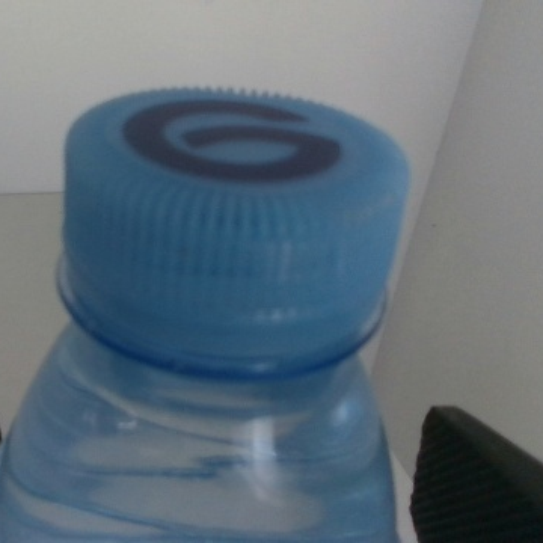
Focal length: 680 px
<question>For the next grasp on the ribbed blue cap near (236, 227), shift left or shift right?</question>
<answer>right</answer>
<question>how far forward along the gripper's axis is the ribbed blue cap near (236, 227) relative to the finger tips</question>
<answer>28.1 cm</answer>
